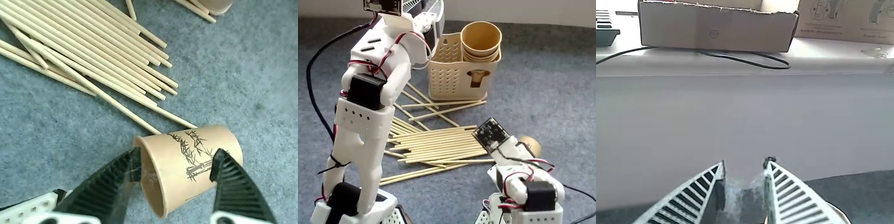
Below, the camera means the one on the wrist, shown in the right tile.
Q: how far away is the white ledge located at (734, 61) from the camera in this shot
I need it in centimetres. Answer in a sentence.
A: Its depth is about 36.3 cm.
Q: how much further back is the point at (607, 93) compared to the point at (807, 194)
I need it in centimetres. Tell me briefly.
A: 26.1 cm more distance.
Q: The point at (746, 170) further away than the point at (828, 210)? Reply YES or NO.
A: YES
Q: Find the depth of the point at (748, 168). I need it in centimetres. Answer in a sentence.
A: I'd say 51.2 cm.
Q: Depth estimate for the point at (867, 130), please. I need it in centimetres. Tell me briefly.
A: Close to 55.5 cm.
